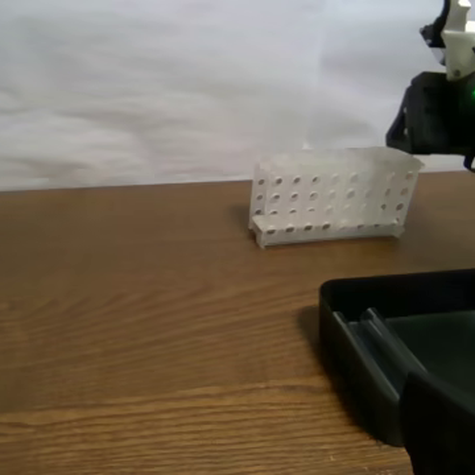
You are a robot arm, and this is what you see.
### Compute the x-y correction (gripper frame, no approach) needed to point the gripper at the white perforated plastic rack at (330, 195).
right 0.15 metres; down 0.09 metres

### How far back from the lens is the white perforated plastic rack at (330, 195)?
around 0.47 metres

